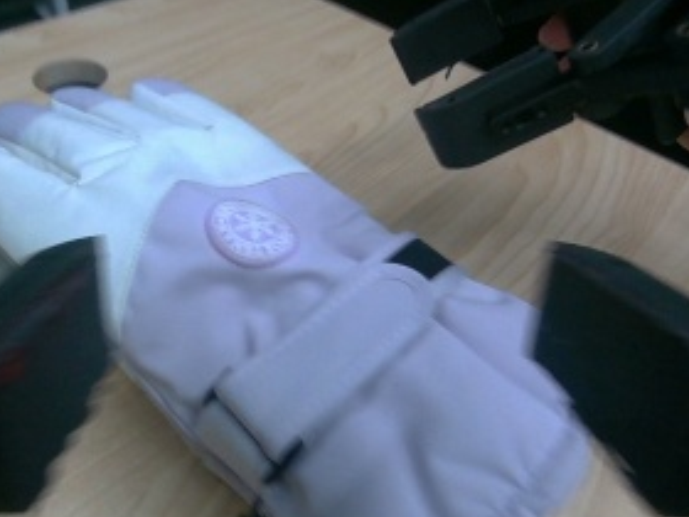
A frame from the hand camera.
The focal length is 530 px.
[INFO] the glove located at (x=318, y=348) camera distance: 15 centimeters
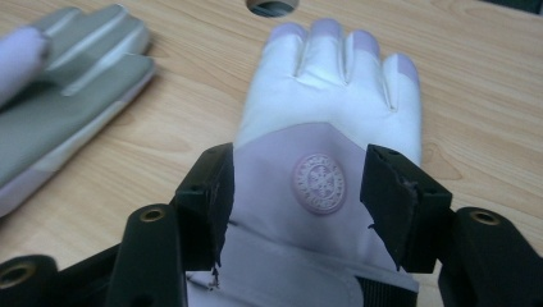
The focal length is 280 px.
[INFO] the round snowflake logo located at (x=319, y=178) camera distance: 13 centimeters
